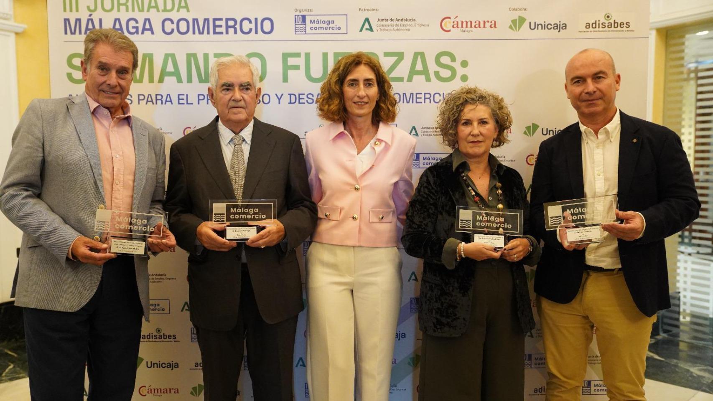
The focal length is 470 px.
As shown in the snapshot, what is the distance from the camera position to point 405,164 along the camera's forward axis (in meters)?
2.53

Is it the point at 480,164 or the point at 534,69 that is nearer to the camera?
the point at 480,164

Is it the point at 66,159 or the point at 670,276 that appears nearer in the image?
the point at 66,159

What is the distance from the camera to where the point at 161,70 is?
3025mm

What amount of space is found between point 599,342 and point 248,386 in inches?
84.8

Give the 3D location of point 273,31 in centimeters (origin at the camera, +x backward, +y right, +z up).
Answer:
(-300, -53, 108)

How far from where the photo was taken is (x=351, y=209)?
2.40 meters

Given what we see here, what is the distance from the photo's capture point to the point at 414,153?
9.50ft

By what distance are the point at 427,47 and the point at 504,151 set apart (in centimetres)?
84

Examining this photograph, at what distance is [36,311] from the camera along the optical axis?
2.03 m

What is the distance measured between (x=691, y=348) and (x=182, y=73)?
4850 mm

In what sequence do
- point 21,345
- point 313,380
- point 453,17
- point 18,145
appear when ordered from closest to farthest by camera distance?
point 18,145
point 313,380
point 453,17
point 21,345

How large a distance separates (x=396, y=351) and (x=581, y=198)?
1.57m

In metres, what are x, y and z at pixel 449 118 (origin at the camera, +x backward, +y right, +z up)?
(-2.36, 0.47, 0.42)

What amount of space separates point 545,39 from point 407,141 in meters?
1.28

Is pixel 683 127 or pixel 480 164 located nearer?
pixel 480 164

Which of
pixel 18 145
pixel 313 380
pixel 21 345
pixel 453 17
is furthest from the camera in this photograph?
pixel 21 345

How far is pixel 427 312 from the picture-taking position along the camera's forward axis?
2248 mm

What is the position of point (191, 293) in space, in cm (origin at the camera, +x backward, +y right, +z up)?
(-231, -82, -46)

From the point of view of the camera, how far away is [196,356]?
123 inches

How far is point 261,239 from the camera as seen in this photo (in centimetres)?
212

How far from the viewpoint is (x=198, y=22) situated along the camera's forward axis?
2994mm

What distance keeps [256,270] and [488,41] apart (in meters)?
2.05
